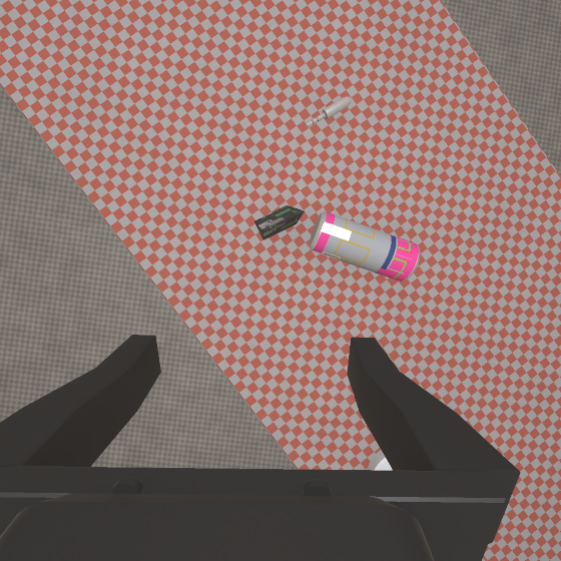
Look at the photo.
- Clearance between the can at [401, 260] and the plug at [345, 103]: 0.12 meters
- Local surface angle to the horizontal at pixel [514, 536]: 0 deg
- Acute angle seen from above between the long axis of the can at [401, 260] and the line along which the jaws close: 18 deg
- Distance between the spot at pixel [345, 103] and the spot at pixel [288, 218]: 0.20 meters
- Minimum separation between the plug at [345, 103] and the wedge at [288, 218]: 0.11 meters
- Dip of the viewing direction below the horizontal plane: 86 deg
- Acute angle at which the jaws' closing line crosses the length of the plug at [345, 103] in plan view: 33 deg
